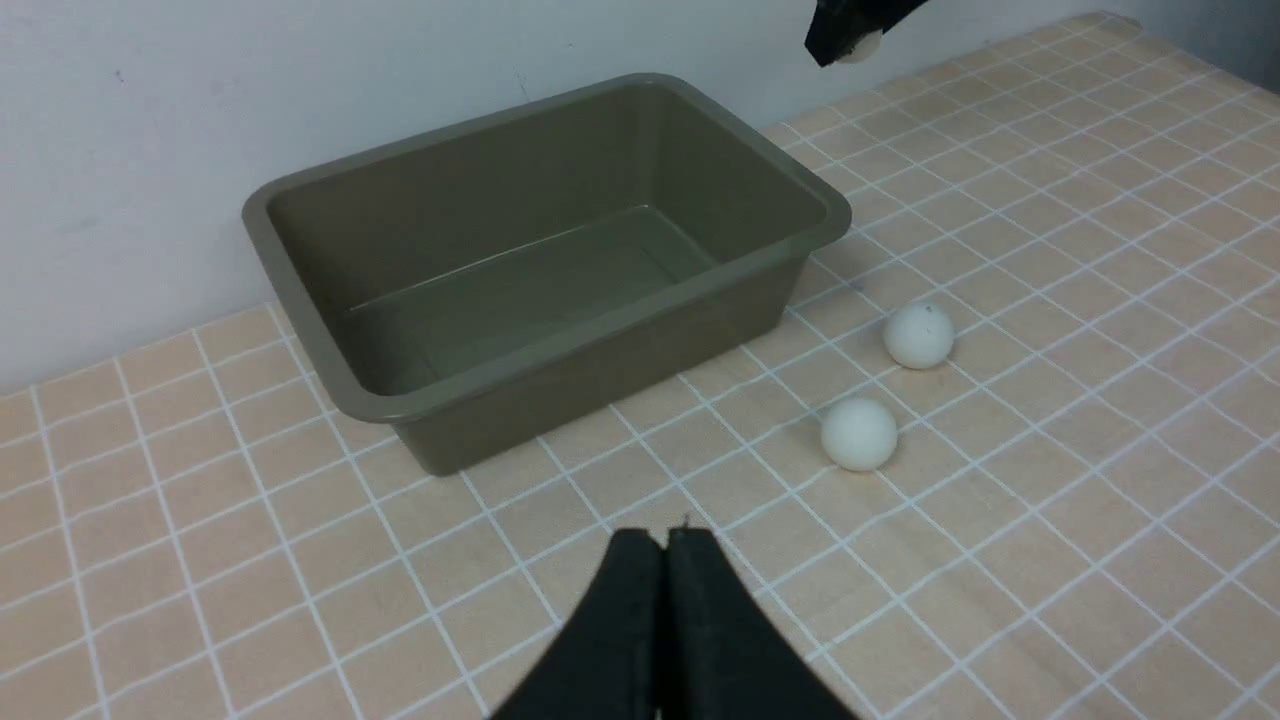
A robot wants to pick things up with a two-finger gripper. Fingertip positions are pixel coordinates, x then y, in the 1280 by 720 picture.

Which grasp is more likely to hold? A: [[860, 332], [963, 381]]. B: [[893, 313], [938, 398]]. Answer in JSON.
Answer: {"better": "B", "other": "blocked"}

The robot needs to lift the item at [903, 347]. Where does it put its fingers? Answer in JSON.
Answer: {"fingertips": [[896, 385], [961, 339]]}

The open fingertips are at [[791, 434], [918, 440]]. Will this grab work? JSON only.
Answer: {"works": true}

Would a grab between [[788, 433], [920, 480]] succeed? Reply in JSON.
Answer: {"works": true}

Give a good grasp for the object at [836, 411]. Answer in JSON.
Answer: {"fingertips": [[801, 439], [910, 464]]}

